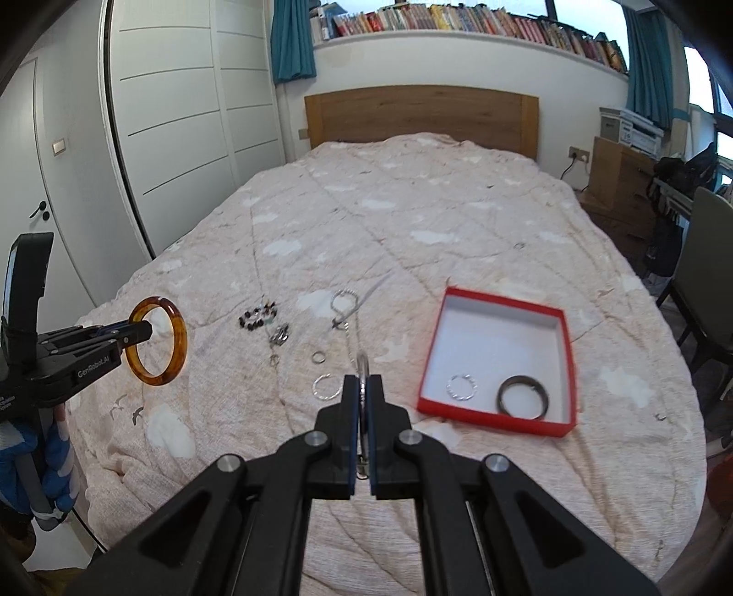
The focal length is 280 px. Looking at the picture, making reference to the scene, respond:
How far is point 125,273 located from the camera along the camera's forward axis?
912 mm

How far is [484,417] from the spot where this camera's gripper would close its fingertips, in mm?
216

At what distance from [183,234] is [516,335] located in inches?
56.80

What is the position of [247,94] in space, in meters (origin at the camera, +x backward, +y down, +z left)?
(-1.311, -1.389, 0.748)

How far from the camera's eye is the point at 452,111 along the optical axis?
1.364 m

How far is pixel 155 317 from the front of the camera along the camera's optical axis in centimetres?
49.1

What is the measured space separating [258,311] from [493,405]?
1.330 ft

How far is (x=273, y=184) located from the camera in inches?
43.95

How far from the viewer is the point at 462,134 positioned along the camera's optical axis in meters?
1.440

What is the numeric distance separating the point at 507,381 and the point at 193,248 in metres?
0.873

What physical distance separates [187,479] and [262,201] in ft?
3.200

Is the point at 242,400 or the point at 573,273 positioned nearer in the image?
the point at 242,400

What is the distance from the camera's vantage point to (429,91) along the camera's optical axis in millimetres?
1322

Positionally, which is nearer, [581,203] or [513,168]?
[513,168]

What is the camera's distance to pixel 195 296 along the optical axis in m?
0.524

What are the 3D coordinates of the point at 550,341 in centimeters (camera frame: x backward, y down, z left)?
(-37.2, 5.1, -29.6)

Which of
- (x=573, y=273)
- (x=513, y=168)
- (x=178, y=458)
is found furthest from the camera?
(x=513, y=168)

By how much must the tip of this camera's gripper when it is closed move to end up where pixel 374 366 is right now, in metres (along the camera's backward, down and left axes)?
(-0.245, 0.041, -0.013)

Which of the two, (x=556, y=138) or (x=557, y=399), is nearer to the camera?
(x=557, y=399)

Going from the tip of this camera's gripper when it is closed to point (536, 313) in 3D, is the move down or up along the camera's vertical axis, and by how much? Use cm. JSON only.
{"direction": "up", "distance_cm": 2.9}

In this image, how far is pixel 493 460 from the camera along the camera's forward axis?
66 mm

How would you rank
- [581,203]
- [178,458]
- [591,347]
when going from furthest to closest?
1. [581,203]
2. [591,347]
3. [178,458]

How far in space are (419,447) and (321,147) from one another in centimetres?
182.0

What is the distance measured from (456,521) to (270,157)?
2.159 m

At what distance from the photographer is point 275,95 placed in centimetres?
158.5

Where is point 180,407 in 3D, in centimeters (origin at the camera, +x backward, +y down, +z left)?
(-34.2, 15.0, 27.7)

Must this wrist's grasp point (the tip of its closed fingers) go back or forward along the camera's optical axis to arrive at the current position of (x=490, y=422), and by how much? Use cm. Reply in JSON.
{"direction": "forward", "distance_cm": 14.8}
